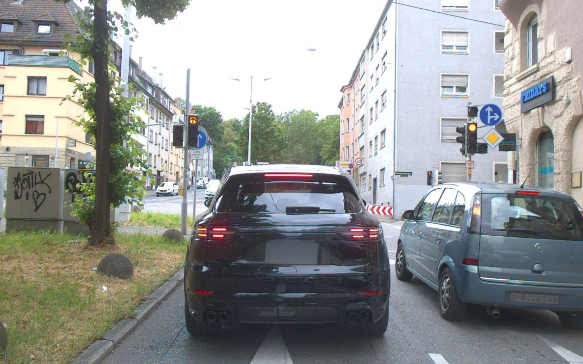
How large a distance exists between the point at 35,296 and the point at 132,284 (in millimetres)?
1454

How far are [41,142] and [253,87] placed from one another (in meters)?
17.7

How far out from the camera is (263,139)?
6232 centimetres

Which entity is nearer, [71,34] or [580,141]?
[71,34]

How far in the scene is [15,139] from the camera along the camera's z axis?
46188 mm

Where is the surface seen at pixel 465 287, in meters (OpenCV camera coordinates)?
(1.94, 1.12, 6.35)

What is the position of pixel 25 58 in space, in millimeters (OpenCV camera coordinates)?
(-21772, -9655, 46641)

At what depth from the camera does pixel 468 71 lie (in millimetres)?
36390

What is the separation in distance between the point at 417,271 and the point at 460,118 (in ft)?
97.3

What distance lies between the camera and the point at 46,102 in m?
46.4

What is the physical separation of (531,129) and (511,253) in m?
11.1

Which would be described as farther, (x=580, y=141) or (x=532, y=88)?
(x=532, y=88)

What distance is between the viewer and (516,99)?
1724cm

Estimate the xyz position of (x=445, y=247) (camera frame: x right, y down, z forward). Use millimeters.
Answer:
(1871, 764, 6940)

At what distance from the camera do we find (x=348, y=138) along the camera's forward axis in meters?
64.7

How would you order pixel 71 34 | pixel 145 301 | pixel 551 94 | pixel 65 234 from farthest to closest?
pixel 551 94, pixel 65 234, pixel 71 34, pixel 145 301

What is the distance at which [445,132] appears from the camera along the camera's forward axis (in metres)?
36.4

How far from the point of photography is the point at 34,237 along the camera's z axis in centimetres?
1024

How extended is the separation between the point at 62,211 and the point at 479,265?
9.44 meters

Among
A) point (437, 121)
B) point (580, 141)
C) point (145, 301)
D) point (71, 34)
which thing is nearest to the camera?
point (145, 301)

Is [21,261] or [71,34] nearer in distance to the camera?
[21,261]

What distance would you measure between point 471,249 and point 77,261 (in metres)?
5.94

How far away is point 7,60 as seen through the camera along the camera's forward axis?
50.2 meters
